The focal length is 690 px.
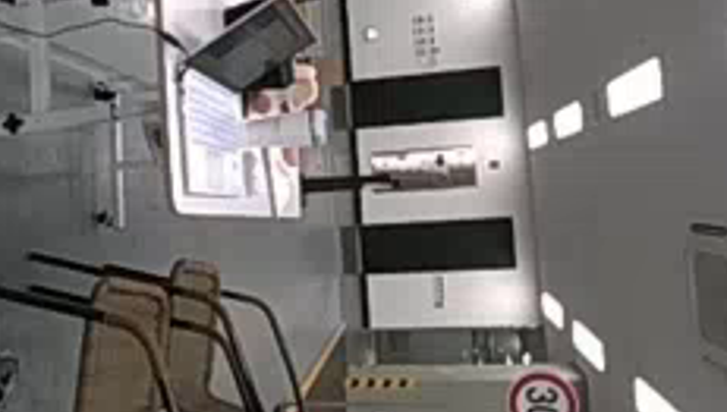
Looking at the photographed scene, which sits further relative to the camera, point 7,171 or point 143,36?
point 143,36

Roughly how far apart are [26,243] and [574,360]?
737.9 centimetres

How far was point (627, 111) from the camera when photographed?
563.0 cm

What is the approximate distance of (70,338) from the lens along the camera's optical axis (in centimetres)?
207.3

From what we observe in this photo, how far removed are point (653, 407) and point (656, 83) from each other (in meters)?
2.434

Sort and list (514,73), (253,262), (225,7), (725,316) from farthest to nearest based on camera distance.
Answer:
1. (514,73)
2. (253,262)
3. (725,316)
4. (225,7)

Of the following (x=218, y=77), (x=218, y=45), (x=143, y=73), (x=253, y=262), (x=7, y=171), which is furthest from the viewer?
(x=253, y=262)

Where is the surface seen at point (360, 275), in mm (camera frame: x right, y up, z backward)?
(-76, -938, -9550)

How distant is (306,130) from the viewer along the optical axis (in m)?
1.700

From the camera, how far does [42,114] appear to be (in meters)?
1.276

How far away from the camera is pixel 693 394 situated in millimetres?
4817

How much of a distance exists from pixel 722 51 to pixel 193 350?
3.364 meters

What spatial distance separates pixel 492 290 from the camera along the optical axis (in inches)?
378.14

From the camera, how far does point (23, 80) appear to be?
74.52 inches

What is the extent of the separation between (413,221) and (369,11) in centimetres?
284.0

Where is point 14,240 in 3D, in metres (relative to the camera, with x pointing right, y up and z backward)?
(-0.973, -0.100, -1.802)

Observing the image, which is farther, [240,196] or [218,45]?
[240,196]

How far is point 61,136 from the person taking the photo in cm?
208.8

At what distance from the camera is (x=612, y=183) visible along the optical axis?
6.259 meters

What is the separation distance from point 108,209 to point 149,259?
0.422 metres

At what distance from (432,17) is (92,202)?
23.122 ft

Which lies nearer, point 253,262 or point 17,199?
point 17,199

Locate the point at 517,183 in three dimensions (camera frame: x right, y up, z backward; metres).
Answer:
(1.963, 0.303, -9.242)
